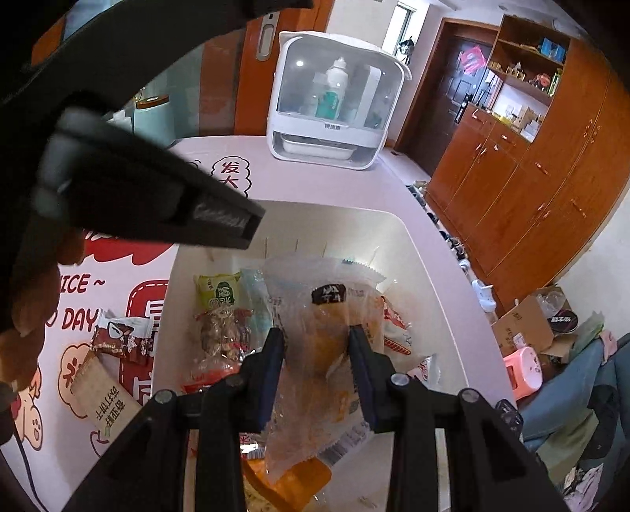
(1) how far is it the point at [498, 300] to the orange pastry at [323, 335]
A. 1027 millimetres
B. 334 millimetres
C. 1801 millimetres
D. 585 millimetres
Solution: C. 1801 millimetres
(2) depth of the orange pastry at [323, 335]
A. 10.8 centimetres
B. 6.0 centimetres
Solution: A. 10.8 centimetres
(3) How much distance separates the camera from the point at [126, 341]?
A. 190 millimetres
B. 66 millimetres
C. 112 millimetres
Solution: A. 190 millimetres
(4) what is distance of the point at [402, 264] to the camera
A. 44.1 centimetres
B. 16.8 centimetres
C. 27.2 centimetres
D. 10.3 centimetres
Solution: C. 27.2 centimetres
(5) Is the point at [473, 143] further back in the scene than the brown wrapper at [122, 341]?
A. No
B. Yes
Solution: B. Yes
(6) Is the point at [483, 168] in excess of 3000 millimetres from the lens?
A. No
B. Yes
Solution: A. No
